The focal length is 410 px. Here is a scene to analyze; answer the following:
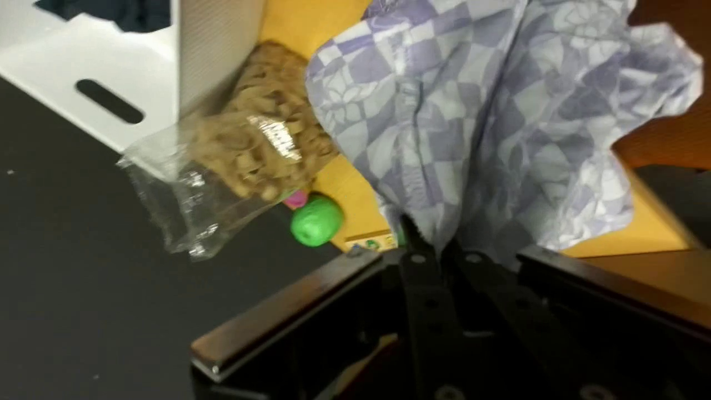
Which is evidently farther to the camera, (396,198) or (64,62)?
(64,62)

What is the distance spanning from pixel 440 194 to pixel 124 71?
1.922 feet

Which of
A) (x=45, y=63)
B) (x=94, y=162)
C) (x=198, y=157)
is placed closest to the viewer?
(x=198, y=157)

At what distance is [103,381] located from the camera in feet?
1.815

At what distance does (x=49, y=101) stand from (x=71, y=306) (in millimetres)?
279

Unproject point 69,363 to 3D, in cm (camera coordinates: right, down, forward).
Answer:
(-38.2, 21.9, 54.6)

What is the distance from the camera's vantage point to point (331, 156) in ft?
1.572

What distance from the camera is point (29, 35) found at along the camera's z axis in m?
0.541

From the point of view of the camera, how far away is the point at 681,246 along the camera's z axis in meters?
0.446

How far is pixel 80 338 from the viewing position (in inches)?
22.05

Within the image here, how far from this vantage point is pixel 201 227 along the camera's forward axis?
1.207 ft

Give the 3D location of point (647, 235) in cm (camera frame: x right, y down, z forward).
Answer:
(32.8, 4.0, 45.7)

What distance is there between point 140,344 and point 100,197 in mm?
232

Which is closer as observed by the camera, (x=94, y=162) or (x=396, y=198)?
(x=396, y=198)

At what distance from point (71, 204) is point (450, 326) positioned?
27.03 inches

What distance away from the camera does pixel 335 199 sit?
2.188 ft

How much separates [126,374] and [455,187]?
1.978ft

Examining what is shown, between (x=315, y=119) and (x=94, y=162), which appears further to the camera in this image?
(x=94, y=162)

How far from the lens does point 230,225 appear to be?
0.401 metres

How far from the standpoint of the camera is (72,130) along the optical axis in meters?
0.636

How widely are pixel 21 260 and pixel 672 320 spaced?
2.370 feet

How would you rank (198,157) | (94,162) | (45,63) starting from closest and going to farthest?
(198,157)
(45,63)
(94,162)

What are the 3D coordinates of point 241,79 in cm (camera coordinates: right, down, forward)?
(-13.1, -14.2, 47.6)
